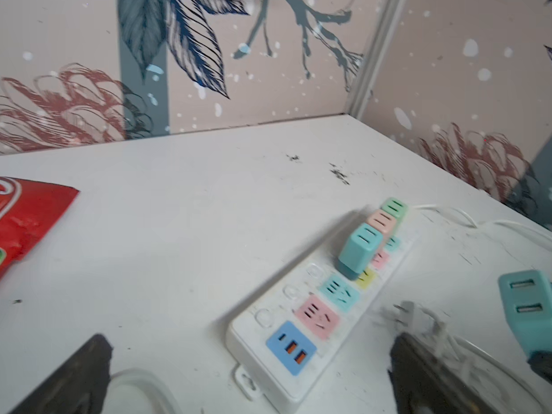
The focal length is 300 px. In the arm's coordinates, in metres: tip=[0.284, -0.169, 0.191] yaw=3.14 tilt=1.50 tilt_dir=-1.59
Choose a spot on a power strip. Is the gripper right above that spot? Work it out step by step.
Power strip: pixel (288, 336)
Going straight down, the gripper lands: below the picture
Gap right in the picture ≈ 0.063 m
Gap up in the picture ≈ 0.103 m
Picture right, in the arm's axes = (cos(yaw), sin(yaw)) = (cos(3.14), sin(3.14)) = (-1.000, 0.002)
Picture up, in the arm's axes = (-sin(yaw), cos(yaw)) = (-0.002, -1.000)
Move = gap right × picture right + gap up × picture up = 0.063 × (-1.000, 0.002) + 0.103 × (-0.002, -1.000) = (-0.063, -0.103) m
Goal = tip + move = (0.284, -0.169) + (-0.063, -0.103) = (0.221, -0.272) m
Distance to move = √((-0.063)² + (-0.103)²) = 0.121 m
Lined up (within 0.02 m)? 0.121 ≥ 0.02, so no
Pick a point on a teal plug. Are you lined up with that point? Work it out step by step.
Teal plug: pixel (540, 321)
Going straight down, the gripper lands: below the picture
Gap right in the picture ≈ 0.176 m
Gap up in the picture ≈ 0.049 m
Picture right, in the arm's axes = (cos(yaw), sin(yaw)) = (cos(3.14), sin(3.14)) = (-1.000, 0.002)
Picture up, in the arm's axes = (-sin(yaw), cos(yaw)) = (-0.002, -1.000)
Move = gap right × picture right + gap up × picture up = 0.176 × (-1.000, 0.002) + 0.049 × (-0.002, -1.000) = (-0.176, -0.049) m
Goal = tip + move = (0.284, -0.169) + (-0.176, -0.049) = (0.108, -0.218) m
Distance to move = √((-0.176)² + (-0.049)²) = 0.183 m
Lined up (within 0.02 m)? 0.183 ≥ 0.02, so no
